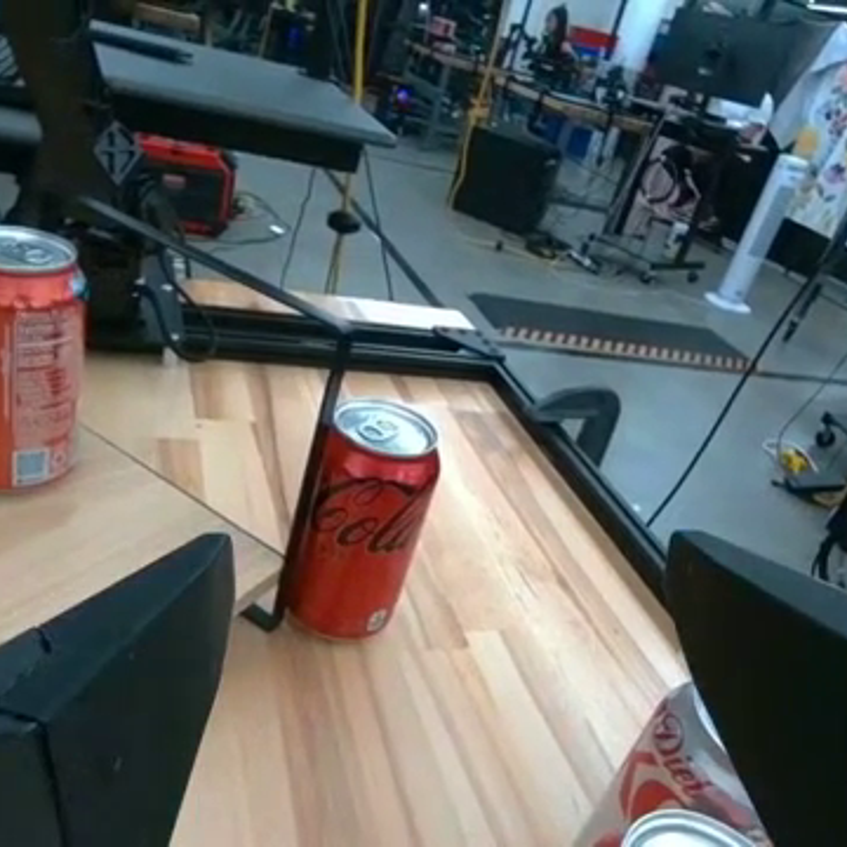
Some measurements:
The red Zero can near (379, 471) stays put; if you carried the red Coca-Cola can near (678, 775) there, would you move it right or left across the image? Format: JSON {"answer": "left"}
In the image, is the red Zero can near (379, 471) up or down from the red Coca-Cola can near (678, 775)? Format: JSON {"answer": "up"}
